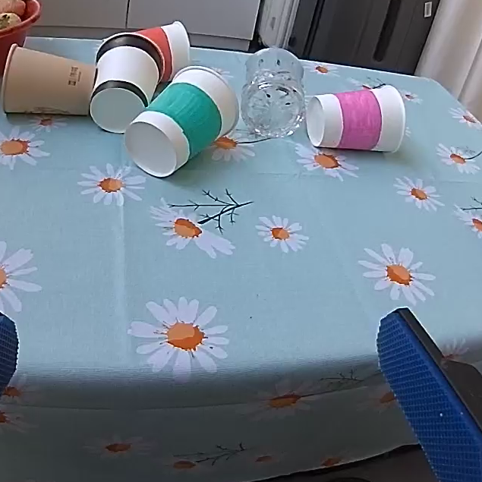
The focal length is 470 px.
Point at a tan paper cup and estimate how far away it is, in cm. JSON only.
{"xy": [40, 82], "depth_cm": 42.1}
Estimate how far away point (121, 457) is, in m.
0.330
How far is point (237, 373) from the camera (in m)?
0.267
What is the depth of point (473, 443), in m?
0.062
